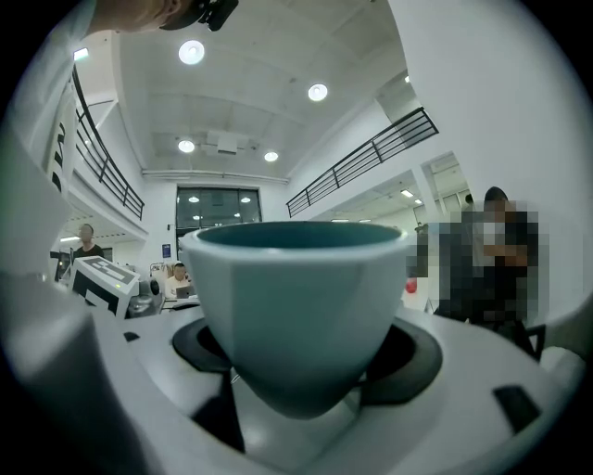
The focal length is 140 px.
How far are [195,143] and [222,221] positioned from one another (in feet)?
10.456

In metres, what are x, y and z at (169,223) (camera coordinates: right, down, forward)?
(-4.783, -0.444, 4.027)

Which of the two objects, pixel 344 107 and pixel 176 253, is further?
pixel 176 253

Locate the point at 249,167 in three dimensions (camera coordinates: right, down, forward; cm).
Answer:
(-225.8, -304.8, 576.0)

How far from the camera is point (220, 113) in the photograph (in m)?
3.170

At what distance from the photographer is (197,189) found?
16.705 ft

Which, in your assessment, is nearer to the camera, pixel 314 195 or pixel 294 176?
pixel 314 195

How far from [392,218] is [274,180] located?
19.793 feet

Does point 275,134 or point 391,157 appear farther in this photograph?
point 275,134

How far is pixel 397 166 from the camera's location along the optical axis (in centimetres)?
263.4

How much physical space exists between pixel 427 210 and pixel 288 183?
5949 mm

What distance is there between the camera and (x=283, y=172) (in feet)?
21.754

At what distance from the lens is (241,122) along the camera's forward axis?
12.341ft

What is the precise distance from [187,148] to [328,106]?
4762 mm

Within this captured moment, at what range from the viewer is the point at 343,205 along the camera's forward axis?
4.501 meters

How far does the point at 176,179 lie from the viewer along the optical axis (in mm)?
4224

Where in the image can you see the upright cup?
(301, 298)

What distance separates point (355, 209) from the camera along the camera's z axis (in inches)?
210.20
